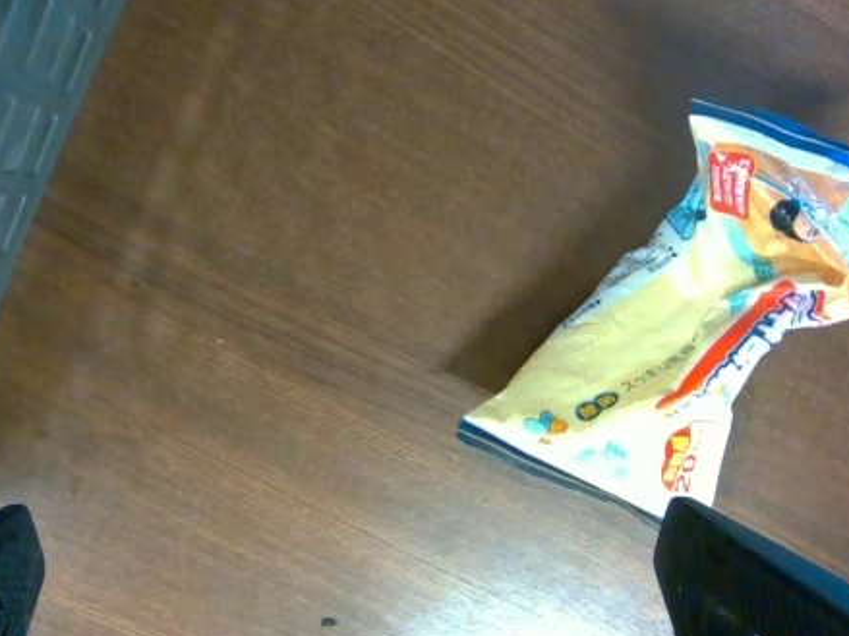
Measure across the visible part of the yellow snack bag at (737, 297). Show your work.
Actual size ≈ 17.4 cm
Edge pixels: (599, 487), (848, 147)
Size in pixels = √((848 - 599)² + (487 - 147)²) = 421 px
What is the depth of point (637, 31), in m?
0.303
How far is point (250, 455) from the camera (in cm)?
32.4
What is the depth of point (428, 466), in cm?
32.7
